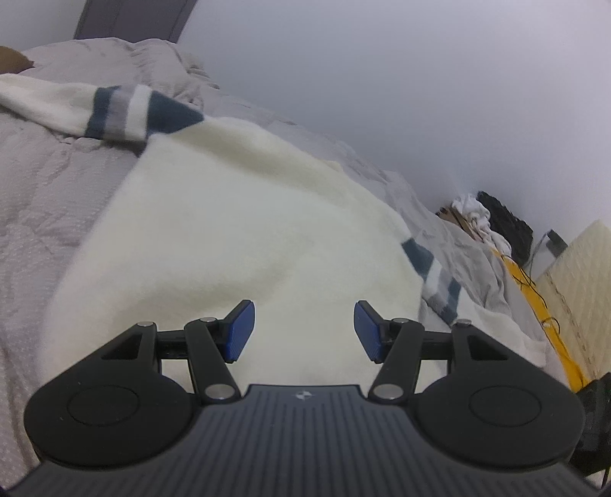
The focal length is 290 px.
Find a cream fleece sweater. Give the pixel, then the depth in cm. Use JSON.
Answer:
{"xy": [229, 214], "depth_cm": 33.0}

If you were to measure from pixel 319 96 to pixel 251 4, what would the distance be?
1.838 ft

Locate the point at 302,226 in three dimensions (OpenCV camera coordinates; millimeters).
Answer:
(1, -28, 411)

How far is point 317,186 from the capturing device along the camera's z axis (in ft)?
1.65

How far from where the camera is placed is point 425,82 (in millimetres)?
1005

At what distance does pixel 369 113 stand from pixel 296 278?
1.06 m

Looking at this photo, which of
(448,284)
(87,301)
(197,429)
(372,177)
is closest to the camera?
(197,429)

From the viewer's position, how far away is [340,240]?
0.45 m

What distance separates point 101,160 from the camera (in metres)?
0.31

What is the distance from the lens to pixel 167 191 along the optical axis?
0.30m

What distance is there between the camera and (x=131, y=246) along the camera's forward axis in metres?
0.24

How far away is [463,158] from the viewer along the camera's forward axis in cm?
114.4

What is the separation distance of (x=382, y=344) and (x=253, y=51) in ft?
4.41

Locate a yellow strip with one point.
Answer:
[542,306]

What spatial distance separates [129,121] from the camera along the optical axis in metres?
0.34

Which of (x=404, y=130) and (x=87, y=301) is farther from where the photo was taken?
(x=404, y=130)

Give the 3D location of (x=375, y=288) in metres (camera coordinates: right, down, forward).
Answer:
(0.110, 0.061, 0.406)

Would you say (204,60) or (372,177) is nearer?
(372,177)

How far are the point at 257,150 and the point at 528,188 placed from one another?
147.2cm

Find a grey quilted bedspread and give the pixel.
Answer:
[42,191]
